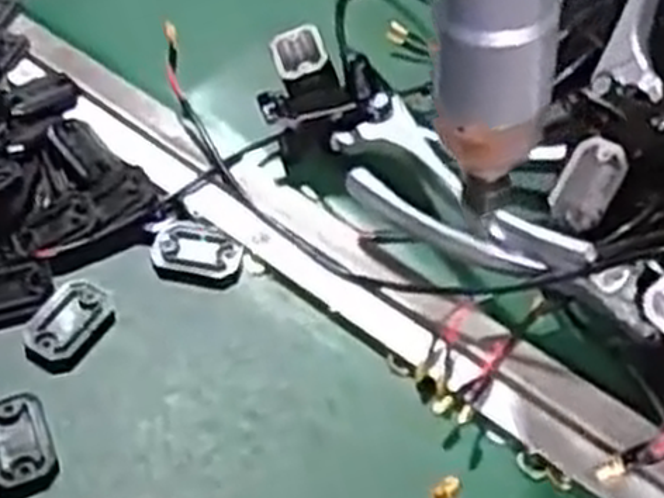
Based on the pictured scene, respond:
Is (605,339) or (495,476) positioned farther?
(605,339)

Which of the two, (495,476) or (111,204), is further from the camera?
(111,204)

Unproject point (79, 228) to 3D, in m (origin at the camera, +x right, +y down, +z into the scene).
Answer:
(-0.120, -0.009, 0.533)

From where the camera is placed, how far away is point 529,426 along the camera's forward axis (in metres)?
0.473

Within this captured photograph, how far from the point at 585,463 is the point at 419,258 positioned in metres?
0.120

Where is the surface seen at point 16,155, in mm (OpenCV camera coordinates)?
(-156, -46, 546)

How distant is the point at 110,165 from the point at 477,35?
250 millimetres

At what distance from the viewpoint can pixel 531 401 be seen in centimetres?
47.9

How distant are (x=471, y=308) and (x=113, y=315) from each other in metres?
0.160

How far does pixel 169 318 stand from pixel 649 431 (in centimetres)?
20.7

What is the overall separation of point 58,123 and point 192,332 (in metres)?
0.138

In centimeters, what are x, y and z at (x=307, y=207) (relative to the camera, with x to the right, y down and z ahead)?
(-1.2, -2.0, 54.8)

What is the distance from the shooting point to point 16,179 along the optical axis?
54.3cm

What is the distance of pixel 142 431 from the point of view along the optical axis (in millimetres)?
477

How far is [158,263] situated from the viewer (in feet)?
1.733

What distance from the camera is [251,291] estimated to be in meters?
0.521

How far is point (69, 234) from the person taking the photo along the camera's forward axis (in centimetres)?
53.0

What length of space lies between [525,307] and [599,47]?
13.9 cm

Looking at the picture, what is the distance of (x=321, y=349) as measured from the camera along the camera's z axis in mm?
498

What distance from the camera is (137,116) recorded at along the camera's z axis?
0.582 m
